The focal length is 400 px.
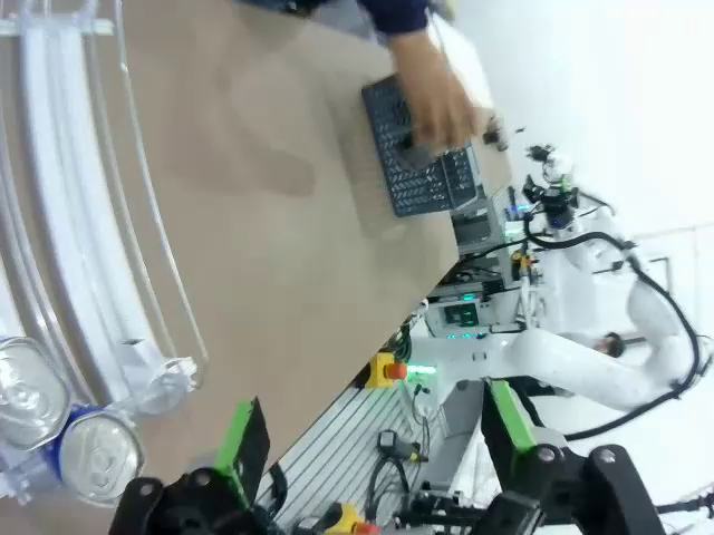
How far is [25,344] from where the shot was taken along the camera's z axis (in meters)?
0.137

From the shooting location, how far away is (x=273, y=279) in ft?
1.606

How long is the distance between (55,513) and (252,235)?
368mm

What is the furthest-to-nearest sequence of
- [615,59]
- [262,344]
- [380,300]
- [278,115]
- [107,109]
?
[615,59] > [380,300] > [278,115] > [262,344] > [107,109]

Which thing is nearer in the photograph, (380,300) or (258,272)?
(258,272)

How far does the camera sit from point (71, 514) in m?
0.233

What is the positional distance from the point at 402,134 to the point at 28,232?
65.4cm

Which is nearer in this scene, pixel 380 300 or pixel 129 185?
pixel 129 185

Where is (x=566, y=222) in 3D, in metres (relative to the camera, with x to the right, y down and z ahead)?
(0.524, -0.172, 0.957)

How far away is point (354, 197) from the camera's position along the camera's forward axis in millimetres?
679

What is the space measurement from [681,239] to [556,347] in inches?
136.03

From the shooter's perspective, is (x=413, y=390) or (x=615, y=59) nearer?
(x=413, y=390)

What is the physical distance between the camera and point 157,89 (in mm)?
357

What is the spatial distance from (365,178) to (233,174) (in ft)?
1.042

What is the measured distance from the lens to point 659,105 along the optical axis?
2.742 meters

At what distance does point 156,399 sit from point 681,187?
4.175 m

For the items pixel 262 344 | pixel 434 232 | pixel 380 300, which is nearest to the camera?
pixel 262 344

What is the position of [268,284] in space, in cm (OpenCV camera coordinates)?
(-11.8, -0.4, 48.1)

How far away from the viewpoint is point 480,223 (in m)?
2.913

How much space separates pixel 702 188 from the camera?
2.741 metres

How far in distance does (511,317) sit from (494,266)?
0.535 meters

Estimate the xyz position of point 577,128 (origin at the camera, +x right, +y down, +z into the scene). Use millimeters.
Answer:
(2020, -1522, 3283)

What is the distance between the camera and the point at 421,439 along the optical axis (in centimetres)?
105.7
